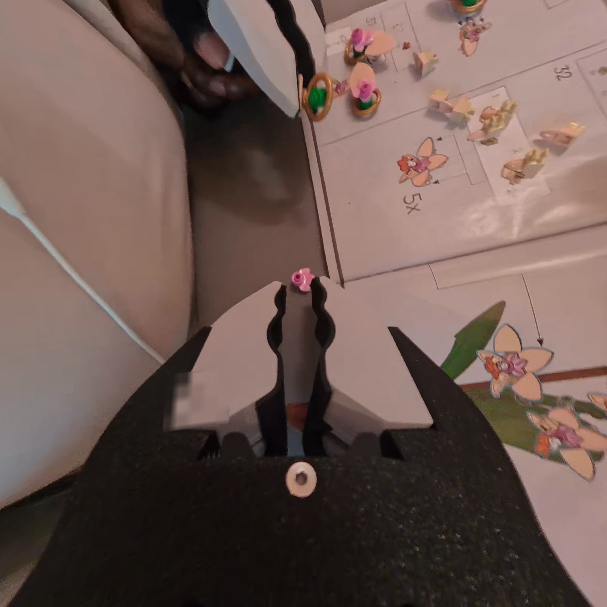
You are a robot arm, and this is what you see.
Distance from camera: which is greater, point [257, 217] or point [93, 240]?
point [257, 217]
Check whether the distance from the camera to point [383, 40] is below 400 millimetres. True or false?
true
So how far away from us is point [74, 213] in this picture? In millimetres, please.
121 millimetres
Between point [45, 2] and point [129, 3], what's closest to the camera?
point [45, 2]
